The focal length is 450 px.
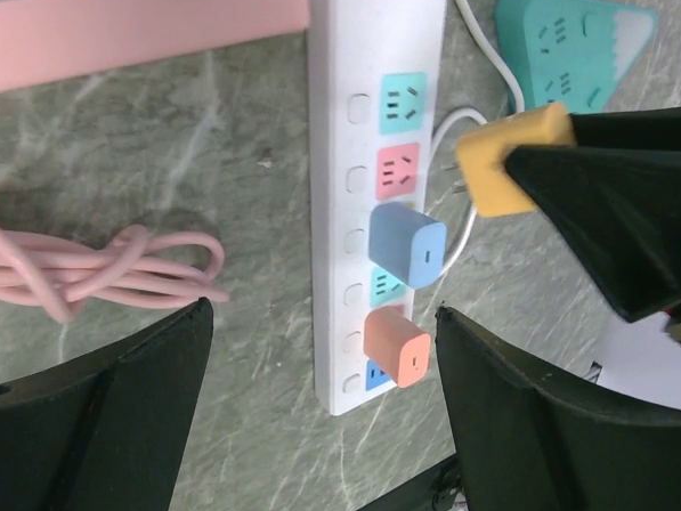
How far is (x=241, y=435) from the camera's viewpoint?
1.154 ft

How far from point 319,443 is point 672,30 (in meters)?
0.55

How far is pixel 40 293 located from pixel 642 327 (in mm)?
802

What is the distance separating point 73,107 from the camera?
20.3 cm

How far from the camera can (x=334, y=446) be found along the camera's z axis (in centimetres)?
42.9

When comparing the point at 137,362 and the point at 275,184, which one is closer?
the point at 137,362

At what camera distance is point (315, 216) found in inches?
11.23

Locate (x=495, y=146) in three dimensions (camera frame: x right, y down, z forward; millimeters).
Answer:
(67, -47, 191)

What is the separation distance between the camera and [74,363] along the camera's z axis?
92mm

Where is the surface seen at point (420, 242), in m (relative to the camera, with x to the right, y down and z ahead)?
(0.048, -0.008, 0.267)

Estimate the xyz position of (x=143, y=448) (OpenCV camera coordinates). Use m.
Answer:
(-0.044, 0.043, 0.099)

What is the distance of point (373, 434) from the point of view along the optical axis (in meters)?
0.46

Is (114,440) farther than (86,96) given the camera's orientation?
No

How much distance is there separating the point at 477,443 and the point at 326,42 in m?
0.20

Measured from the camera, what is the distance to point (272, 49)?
24.2 cm

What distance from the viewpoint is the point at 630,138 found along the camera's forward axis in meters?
0.18

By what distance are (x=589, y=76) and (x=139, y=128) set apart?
0.33m

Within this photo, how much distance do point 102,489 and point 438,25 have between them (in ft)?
0.89

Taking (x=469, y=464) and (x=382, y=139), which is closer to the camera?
(x=469, y=464)

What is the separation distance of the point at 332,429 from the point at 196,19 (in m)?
0.35

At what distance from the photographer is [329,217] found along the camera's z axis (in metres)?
0.27

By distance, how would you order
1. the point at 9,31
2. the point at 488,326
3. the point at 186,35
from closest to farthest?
the point at 9,31
the point at 186,35
the point at 488,326

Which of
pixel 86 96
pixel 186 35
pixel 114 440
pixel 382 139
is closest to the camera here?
pixel 114 440
